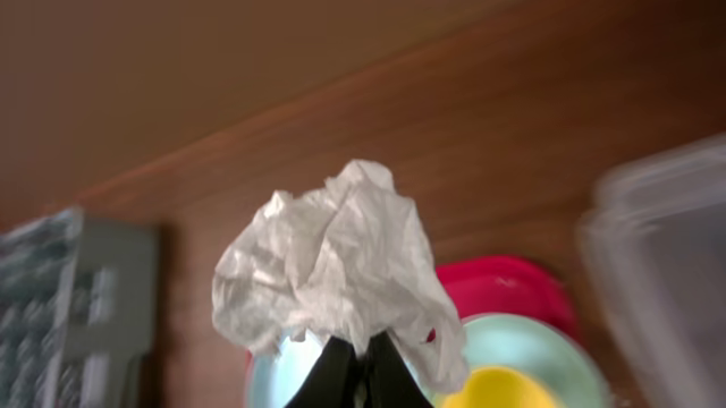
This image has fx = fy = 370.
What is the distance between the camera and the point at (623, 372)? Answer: Measured from the camera, the point at (623, 372) is 27.2 centimeters away.
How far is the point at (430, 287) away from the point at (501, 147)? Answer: Measured in 3D, the distance from the point at (430, 287) to the point at (501, 147) is 29.4 centimeters.
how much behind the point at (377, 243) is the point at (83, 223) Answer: Along the optical axis, the point at (83, 223) is offset behind the point at (377, 243) by 32.1 centimeters.
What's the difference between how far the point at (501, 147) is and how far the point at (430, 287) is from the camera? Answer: The distance from the camera to the point at (501, 147) minus the distance to the point at (430, 287) comes out to 25.8 centimeters.
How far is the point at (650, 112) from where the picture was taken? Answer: The depth of the point at (650, 112) is 31.6 centimeters.
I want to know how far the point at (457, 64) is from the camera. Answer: From the viewpoint of this photo, the point at (457, 64) is 40.1 centimeters away.
